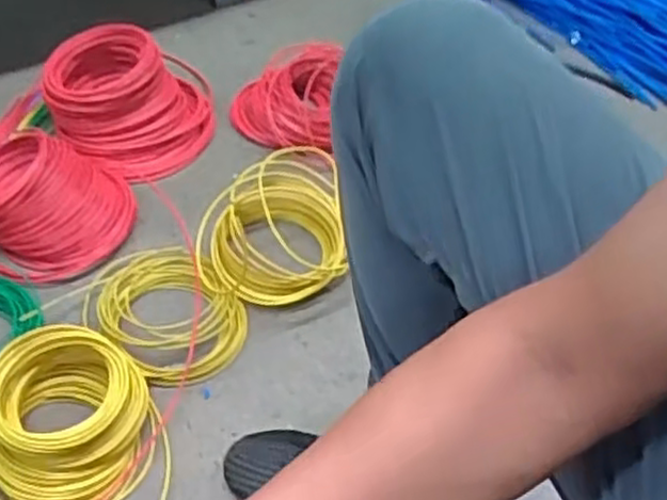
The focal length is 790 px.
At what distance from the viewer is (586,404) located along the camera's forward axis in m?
0.433

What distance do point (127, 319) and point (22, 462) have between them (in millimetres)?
221

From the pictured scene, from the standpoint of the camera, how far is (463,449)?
1.437 ft

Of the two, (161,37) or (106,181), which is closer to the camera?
(106,181)

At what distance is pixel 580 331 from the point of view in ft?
1.367

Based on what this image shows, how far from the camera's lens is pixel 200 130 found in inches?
47.52

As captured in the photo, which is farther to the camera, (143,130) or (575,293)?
(143,130)

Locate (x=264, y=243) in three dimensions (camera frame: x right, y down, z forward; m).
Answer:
(-0.100, -0.009, 1.107)

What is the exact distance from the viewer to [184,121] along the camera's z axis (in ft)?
3.945

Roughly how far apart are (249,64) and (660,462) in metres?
1.107

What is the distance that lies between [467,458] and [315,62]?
90.6 centimetres

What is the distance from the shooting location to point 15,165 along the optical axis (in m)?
1.051

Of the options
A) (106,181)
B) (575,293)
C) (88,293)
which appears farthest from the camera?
(106,181)

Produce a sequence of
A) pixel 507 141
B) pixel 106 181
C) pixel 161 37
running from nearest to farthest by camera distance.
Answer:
1. pixel 507 141
2. pixel 106 181
3. pixel 161 37

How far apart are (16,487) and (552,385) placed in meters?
0.611

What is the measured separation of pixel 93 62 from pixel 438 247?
87.8 cm

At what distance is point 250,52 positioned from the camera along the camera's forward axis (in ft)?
4.681

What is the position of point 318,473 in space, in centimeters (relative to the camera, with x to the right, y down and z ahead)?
(-0.9, 12.3, 43.2)

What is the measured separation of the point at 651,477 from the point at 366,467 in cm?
18.1

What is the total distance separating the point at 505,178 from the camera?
0.528 m

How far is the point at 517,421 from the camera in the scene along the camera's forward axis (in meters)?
0.437

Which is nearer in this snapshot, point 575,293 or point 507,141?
point 575,293

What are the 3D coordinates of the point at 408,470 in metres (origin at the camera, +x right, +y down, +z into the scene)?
(0.039, 0.120, 0.436)
